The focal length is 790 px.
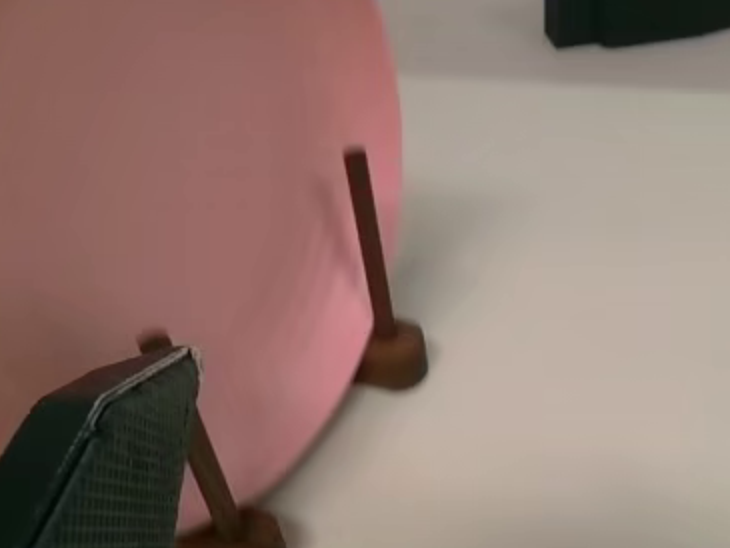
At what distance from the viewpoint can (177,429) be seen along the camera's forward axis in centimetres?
9.4

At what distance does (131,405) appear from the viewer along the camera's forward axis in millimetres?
79

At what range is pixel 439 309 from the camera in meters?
0.34

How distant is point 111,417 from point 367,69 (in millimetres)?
233

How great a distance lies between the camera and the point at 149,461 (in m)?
0.08

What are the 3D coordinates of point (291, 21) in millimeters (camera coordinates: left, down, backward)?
(24, -82, -262)

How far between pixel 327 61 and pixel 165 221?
8.7 cm

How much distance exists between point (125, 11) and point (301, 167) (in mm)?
85

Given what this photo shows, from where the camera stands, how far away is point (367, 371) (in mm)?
296

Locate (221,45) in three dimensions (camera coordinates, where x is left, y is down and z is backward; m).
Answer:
(0.043, -0.068, -0.240)

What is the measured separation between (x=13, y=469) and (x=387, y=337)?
0.23 metres

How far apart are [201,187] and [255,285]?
4.0 centimetres

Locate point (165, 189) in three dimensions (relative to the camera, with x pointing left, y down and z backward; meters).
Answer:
(0.057, -0.024, -0.228)

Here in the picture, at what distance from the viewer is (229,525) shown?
0.23 m

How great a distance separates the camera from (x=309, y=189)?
0.921 feet

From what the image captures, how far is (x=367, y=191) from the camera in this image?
0.888 ft

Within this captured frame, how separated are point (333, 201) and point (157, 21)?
94mm

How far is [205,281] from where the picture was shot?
0.24m
